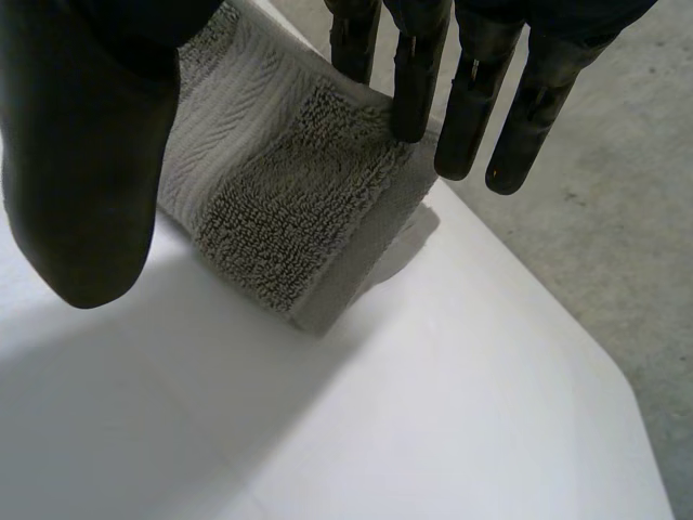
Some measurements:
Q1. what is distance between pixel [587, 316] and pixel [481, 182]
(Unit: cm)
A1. That's roughly 23.7 centimetres.

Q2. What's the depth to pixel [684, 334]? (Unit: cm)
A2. Its depth is about 54.5 centimetres.

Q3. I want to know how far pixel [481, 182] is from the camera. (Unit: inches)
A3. The depth is 23.7 inches.

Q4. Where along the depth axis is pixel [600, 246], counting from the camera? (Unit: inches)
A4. Somewhere near 22.0 inches.

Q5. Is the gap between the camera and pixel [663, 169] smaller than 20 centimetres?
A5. Nope

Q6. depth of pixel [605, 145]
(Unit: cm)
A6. Around 52.8 centimetres.

